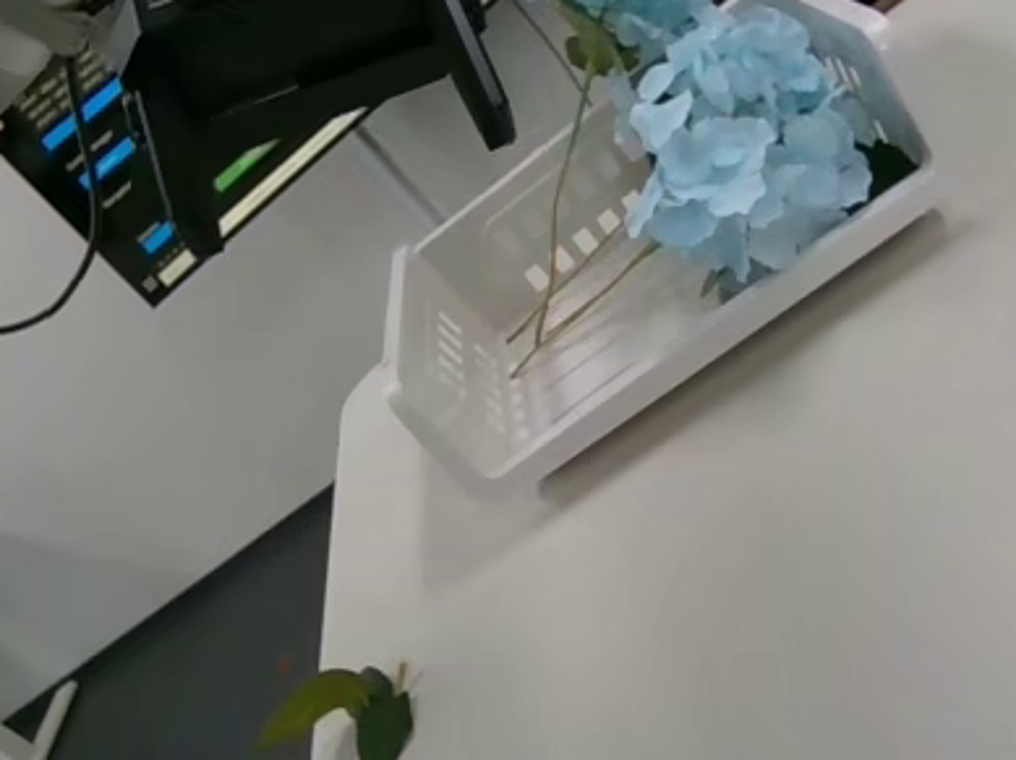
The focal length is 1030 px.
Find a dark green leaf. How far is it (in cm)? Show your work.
Location: (380, 732)
Opposite edges: (359, 740), (408, 740)
Apparent size = 408 - 359 = 49 px
Actual size: about 2.9 cm
Distance from the camera = focal length * actual size / apparent size = 1030 * 2.9 / 49 = 61.0 cm
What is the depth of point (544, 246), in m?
0.848
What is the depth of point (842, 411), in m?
0.538
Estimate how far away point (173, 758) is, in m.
2.343
